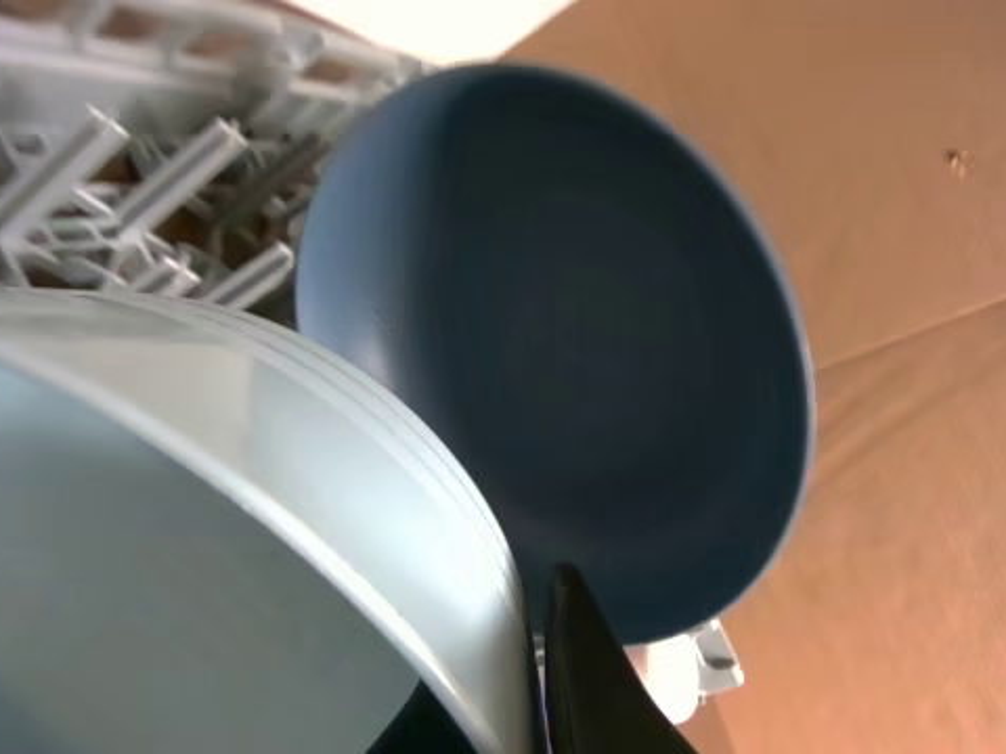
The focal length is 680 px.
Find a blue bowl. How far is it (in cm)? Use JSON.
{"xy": [541, 279], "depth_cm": 25.6}
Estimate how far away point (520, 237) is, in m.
0.25
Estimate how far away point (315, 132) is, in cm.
40.0
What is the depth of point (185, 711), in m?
0.14
